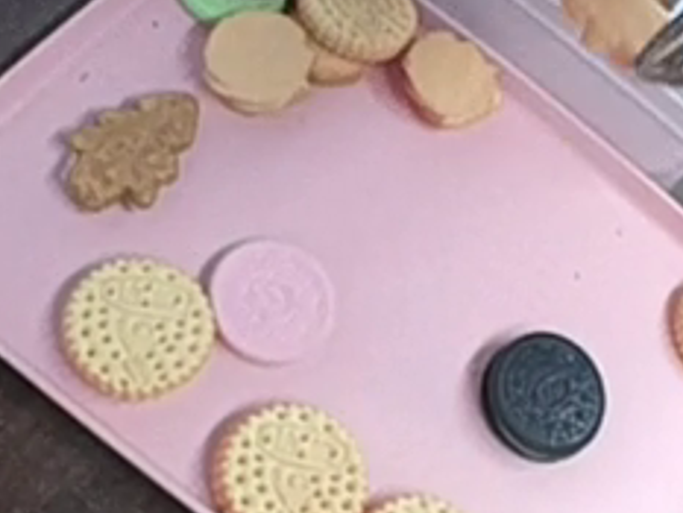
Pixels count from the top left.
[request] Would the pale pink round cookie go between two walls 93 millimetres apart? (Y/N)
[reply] Y
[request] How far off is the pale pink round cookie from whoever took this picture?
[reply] Roughly 328 millimetres.
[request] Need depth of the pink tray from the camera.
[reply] Roughly 363 millimetres from the viewpoint.
